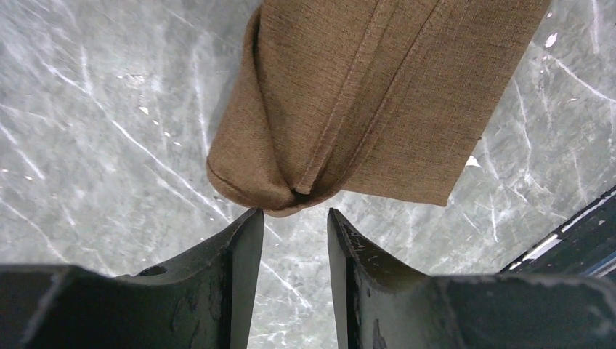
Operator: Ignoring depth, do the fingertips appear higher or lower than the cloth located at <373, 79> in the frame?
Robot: In the frame, the fingertips appear lower than the cloth located at <373, 79>.
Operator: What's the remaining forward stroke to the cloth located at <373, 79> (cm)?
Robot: The cloth located at <373, 79>: 8.7cm.
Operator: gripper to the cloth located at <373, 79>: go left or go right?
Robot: Right, that's it.
